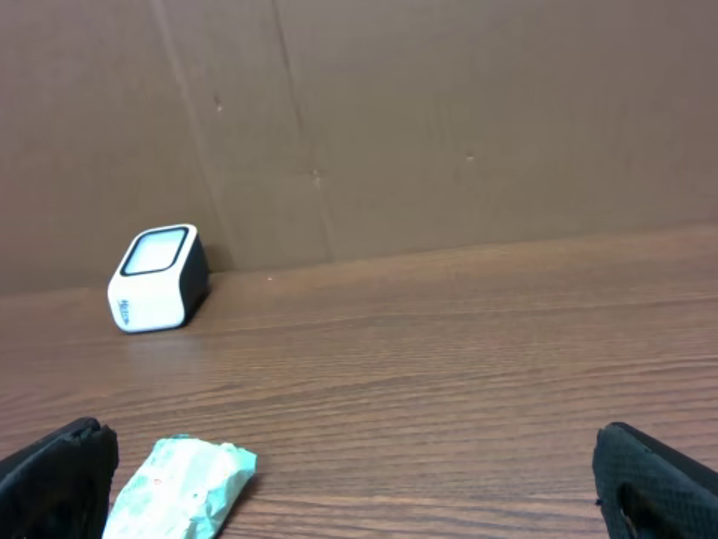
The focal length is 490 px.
**Question:** How far into the scene is pixel 608,175, counting from the camera?
Options: 22 inches | 31 inches | 16 inches | 11 inches
**Answer:** 22 inches

**Question:** For this photo, is pixel 47,110 or pixel 352,24 closer to the camera?
Options: pixel 352,24 | pixel 47,110
**Answer:** pixel 352,24

**Question:** What is the depth value of pixel 106,463?
Options: 4 inches | 2 inches
**Answer:** 4 inches

